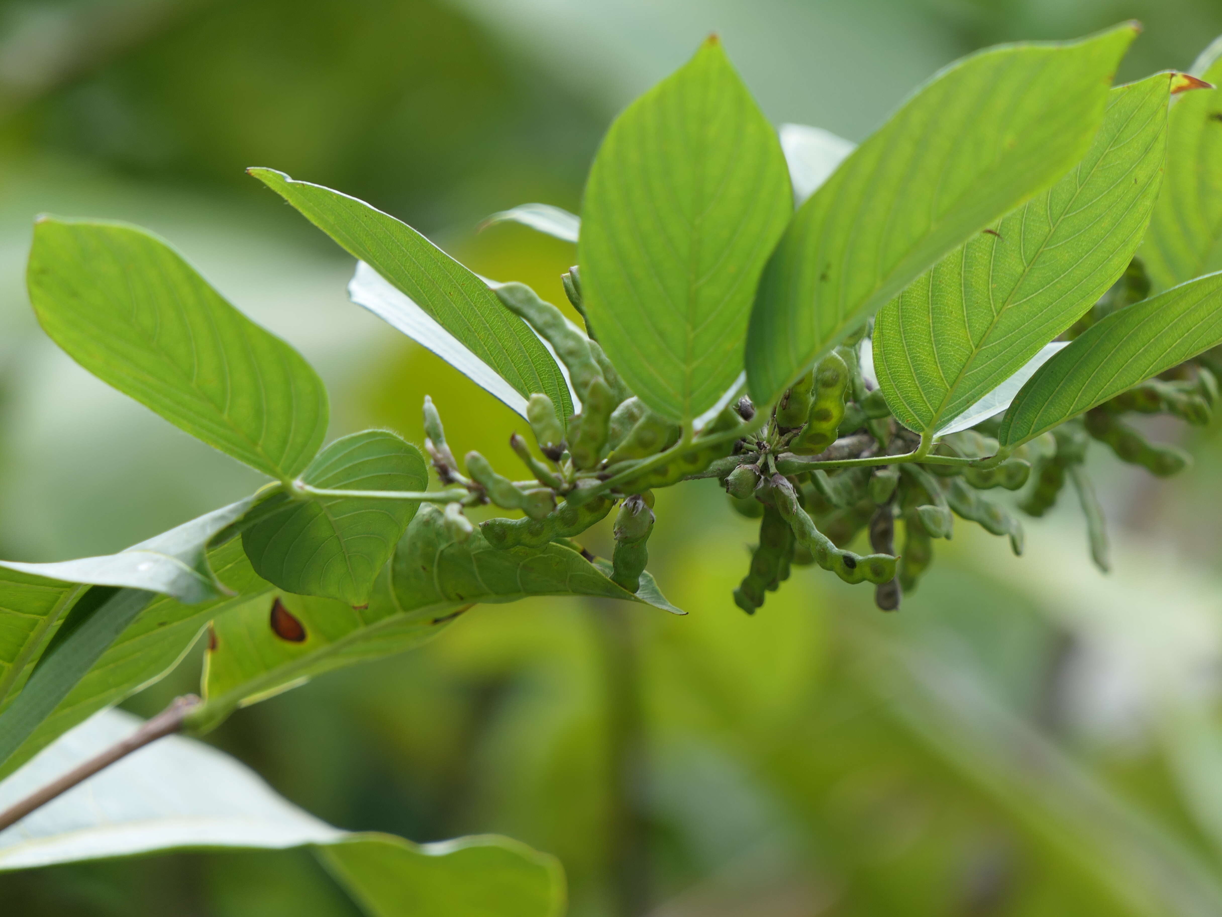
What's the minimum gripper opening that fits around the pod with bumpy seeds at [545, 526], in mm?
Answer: About 4 millimetres
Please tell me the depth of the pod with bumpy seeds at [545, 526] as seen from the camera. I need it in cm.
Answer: About 30.0 centimetres
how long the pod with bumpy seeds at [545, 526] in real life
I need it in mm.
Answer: About 25 millimetres
